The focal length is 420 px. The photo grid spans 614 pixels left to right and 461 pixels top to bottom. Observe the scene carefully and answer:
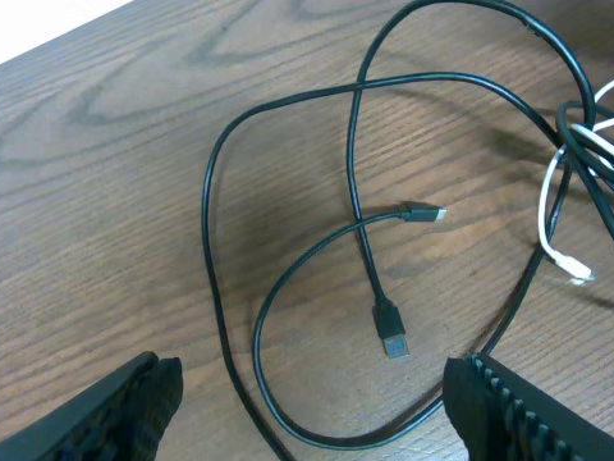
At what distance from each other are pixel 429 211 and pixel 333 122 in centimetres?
10.0

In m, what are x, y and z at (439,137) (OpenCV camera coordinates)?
(0.096, -0.067, 0.297)

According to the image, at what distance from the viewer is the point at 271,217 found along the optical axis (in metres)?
0.292

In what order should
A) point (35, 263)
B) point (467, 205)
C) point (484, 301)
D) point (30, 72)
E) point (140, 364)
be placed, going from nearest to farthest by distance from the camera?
point (140, 364), point (484, 301), point (467, 205), point (35, 263), point (30, 72)

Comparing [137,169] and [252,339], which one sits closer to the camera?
[252,339]

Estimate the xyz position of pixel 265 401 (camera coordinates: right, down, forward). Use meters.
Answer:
(-0.024, 0.101, 0.247)

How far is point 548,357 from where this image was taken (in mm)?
238

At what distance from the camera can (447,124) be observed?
30.1 centimetres

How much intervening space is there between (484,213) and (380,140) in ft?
0.291

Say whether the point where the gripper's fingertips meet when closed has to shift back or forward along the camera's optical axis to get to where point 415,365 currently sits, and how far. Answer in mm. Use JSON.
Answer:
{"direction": "forward", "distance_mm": 150}

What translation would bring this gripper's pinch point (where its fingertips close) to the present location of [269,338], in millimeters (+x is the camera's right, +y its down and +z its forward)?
(-24, 34, 167)

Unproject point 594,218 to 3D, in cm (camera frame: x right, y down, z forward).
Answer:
(18.6, -0.8, 26.3)

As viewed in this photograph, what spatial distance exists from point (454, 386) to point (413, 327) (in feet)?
0.526

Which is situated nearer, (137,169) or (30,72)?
(137,169)

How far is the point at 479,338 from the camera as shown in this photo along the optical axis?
24.7 centimetres

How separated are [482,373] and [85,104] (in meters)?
0.369

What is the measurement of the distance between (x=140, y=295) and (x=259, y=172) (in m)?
0.119

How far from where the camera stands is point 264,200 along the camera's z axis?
297 millimetres

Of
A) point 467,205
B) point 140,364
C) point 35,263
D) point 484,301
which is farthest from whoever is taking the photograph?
point 35,263

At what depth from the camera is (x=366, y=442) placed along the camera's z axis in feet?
0.768

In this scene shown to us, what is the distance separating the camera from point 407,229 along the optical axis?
0.276 meters

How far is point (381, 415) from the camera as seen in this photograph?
239 mm

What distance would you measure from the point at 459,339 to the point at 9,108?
0.403 m

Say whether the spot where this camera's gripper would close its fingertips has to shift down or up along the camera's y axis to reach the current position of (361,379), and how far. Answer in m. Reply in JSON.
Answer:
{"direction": "down", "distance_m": 0.055}

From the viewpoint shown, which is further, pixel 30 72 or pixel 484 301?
pixel 30 72

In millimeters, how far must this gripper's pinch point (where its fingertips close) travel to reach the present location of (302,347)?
167

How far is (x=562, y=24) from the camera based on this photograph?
1.047ft
